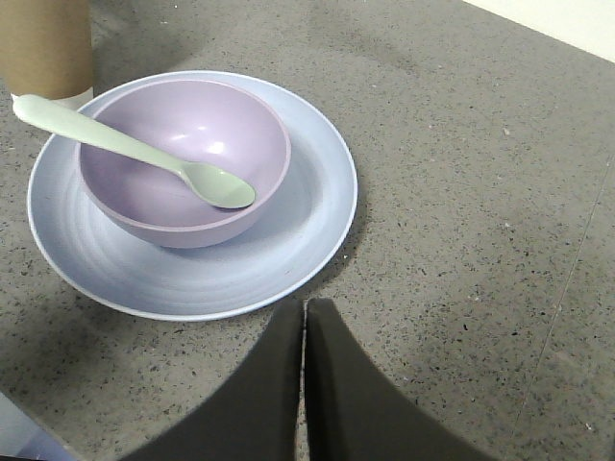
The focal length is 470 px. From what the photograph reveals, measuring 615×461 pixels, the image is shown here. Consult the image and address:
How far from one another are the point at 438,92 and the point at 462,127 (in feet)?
0.16

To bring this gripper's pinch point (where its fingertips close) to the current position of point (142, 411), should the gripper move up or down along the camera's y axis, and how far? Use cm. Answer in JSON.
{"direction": "down", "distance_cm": 7.8}

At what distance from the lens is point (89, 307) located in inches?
11.92

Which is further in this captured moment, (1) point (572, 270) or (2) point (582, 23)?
(2) point (582, 23)

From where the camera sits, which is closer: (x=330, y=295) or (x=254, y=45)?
(x=330, y=295)

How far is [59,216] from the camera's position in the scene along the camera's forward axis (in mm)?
313

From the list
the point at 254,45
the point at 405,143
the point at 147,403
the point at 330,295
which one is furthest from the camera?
the point at 254,45

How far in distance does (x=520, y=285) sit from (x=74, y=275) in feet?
0.99

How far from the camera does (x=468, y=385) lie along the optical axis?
0.30 meters

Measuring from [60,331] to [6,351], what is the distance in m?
0.03

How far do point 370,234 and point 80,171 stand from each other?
204 millimetres

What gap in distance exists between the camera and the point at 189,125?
37.8 cm

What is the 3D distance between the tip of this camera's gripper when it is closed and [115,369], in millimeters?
206

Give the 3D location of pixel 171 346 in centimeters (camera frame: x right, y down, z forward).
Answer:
(-8.4, 7.8, 29.2)

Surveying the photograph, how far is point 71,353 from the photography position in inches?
11.19

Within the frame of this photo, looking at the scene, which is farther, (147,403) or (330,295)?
(330,295)

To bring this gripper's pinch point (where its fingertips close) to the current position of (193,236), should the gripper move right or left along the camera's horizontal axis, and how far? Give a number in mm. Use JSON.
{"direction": "left", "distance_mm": 68}

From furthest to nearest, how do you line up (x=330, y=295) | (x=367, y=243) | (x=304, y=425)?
(x=367, y=243), (x=330, y=295), (x=304, y=425)

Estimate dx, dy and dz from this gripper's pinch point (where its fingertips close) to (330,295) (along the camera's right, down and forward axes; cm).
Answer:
(1.5, 2.2, 20.5)

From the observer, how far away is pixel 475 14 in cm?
56.9

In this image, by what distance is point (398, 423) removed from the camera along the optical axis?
6.7cm

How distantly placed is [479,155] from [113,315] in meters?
0.33

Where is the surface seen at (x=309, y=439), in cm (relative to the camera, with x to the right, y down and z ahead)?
(0.1, 4.8, 10.5)

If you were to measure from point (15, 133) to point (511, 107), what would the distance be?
1.465 feet

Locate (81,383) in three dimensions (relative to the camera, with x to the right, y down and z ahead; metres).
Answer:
(-0.130, 0.094, 0.275)

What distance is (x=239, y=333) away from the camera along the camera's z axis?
0.30m

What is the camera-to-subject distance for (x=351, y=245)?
354 millimetres
